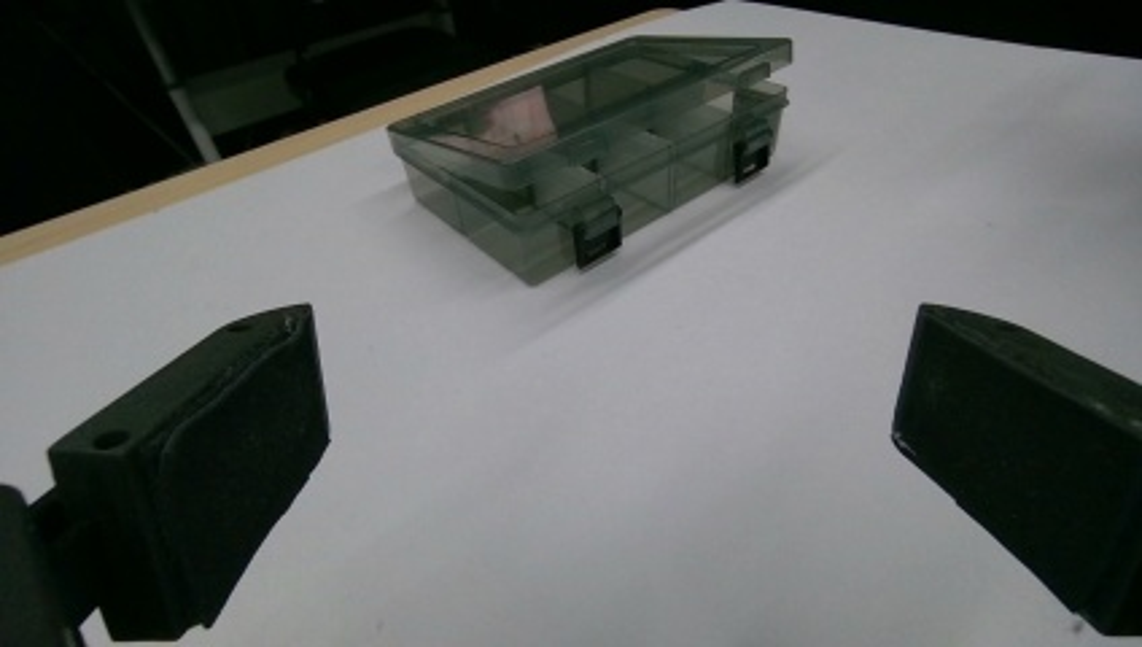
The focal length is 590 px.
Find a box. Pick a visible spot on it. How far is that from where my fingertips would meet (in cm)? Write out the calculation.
Where the fingertips would meet: pixel (622, 333), depth: about 11.2 cm
Box: pixel (553, 160), depth: about 26.9 cm
Forward = object depth - fingertip depth = 26.9 - 11.2 = 15.7 cm
Right of the fingertips: about -1.8 cm
Down from the fingertips: about -7.7 cm
Total distance = sqrt(forward^2 + right^2 + down^2) = sqrt(15.7^2 + (-1.8)^2 + (-7.7)^2) = 17.6 cm
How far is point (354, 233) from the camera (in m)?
0.341
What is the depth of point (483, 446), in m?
0.219
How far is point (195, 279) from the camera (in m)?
0.318
